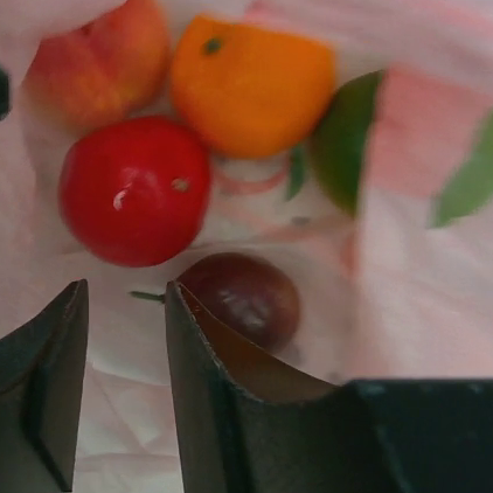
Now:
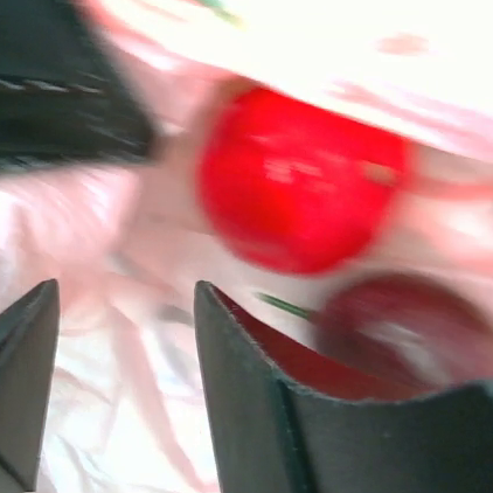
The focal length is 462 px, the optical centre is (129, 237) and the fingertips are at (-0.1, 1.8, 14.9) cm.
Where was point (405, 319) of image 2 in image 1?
[229, 287]
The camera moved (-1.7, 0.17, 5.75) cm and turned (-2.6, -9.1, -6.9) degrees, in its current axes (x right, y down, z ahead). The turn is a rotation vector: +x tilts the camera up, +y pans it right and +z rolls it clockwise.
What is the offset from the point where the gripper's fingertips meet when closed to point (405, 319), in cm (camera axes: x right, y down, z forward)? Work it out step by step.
Match in image 1: (229, 287)
Lens distortion: small
Corrected for the turn = (229, 287) rotated by (2.6, 9.1, 6.9) degrees = (303, 284)
Shift in x = 303 − 405 = -102 px
Pixels from centre = 303 − 129 = 174 px
Depth = (focal length × move right − pixels from centre × move ahead) / shift = (462 × (-1.7) − 174 × 5.75) / (-102) = (-785.4 − 1000.5) / (-102) = -1785.9 / (-102) = 17.5 cm
Right of the camera ≈ 10.6 cm
Down from the camera ≈ 3.2 cm
From the fingertips = (right, down, depth) − fingertips = (10.6, 3.2, 17.5) − (-0.1, 1.8, 14.9) = (10.7, 1.4, 2.6) cm
If I closed now, would that point be between the fingertips? no
